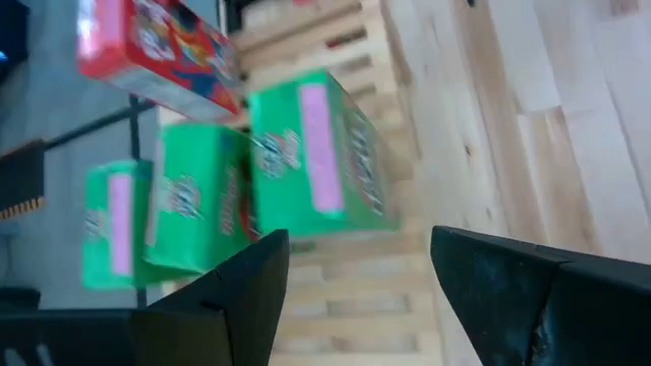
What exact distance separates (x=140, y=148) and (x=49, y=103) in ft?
3.58

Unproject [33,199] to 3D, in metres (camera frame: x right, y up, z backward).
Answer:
(-1.862, -0.083, -2.052)

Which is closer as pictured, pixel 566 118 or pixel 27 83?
pixel 566 118

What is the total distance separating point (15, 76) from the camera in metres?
2.48

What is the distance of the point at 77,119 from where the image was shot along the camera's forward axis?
6.665 ft

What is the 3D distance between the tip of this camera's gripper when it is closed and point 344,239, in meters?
0.16

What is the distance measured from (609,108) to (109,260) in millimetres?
459

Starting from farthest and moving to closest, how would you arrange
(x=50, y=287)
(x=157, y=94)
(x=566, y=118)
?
(x=50, y=287) > (x=566, y=118) > (x=157, y=94)

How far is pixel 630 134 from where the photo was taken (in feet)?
1.08

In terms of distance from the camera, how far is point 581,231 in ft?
1.11

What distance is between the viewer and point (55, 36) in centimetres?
235.0

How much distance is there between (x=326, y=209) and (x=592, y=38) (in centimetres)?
39.5

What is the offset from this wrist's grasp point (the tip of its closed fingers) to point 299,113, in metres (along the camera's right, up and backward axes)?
(-0.023, 0.053, -0.043)

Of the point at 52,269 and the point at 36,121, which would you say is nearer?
the point at 52,269

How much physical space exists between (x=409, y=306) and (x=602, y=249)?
0.782 feet

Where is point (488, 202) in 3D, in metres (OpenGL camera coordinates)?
(0.185, -0.019, -0.378)

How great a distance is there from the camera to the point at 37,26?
249.2 cm

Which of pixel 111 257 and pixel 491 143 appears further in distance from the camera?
pixel 491 143

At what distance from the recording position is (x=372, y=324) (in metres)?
0.25

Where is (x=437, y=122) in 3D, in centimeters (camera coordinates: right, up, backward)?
(13.7, 8.0, -41.2)

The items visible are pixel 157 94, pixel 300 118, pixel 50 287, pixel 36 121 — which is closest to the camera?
pixel 300 118

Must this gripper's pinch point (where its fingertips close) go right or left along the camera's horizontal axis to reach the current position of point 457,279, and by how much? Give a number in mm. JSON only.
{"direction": "right", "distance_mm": 24}

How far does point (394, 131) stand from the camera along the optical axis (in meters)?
0.26

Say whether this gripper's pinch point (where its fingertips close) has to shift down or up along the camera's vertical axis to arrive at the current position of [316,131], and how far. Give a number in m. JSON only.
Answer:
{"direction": "up", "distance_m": 0.044}

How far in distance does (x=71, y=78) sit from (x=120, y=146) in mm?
817

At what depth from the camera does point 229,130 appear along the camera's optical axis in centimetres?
16.5

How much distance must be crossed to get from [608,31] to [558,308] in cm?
43.3
